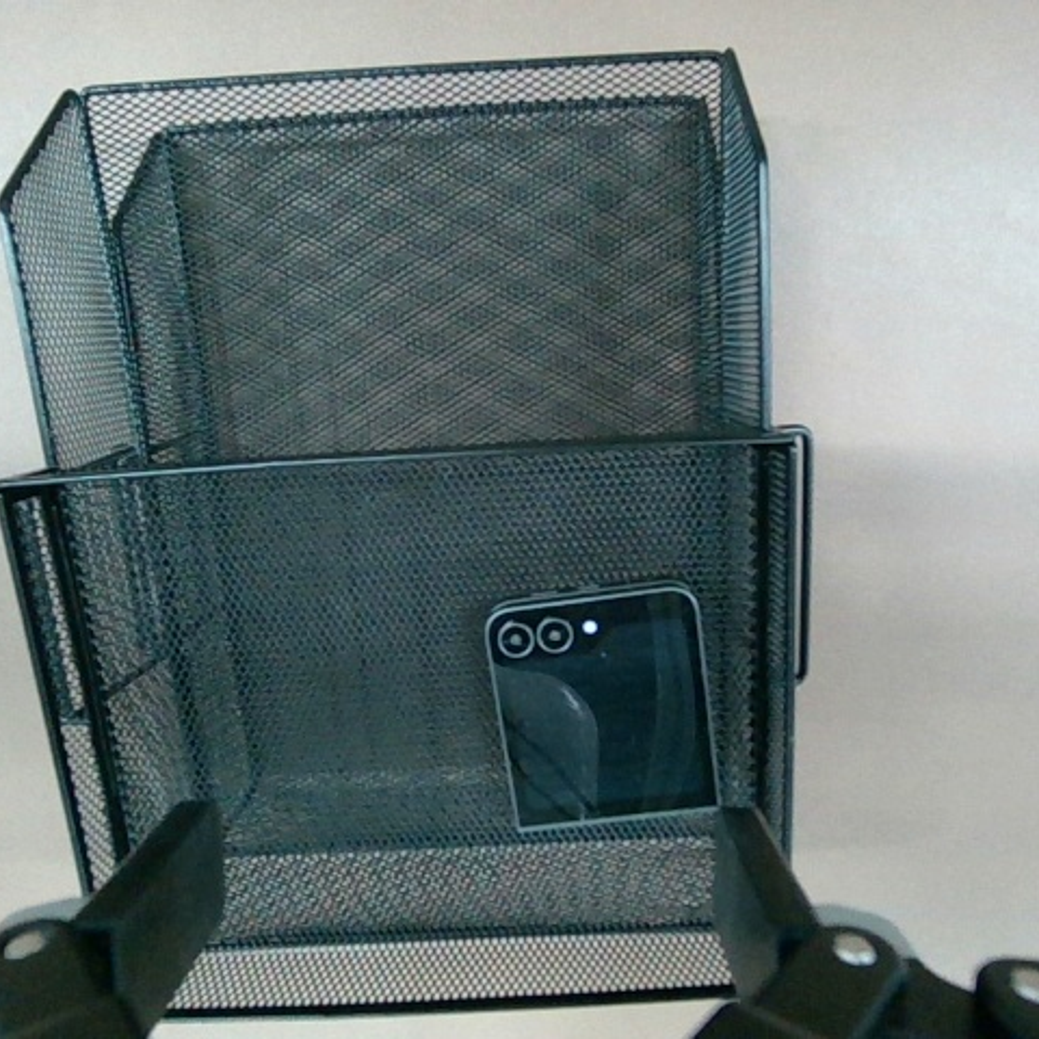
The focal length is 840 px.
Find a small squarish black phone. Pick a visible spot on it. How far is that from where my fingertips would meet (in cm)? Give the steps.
Where the fingertips would meet: pixel (476, 827), depth: about 16.4 cm
Small squarish black phone: pixel (598, 711), depth: about 29.1 cm
Forward = object depth - fingertip depth = 29.1 - 16.4 = 12.7 cm
Right of the fingertips: about 3.4 cm
Down from the fingertips: about 0.6 cm
Total distance = sqrt(forward^2 + right^2 + down^2) = sqrt(12.7^2 + 3.4^2 + 0.6^2) = 13.2 cm
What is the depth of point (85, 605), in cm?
29.6
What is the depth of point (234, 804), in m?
0.42
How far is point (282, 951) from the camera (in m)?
0.32
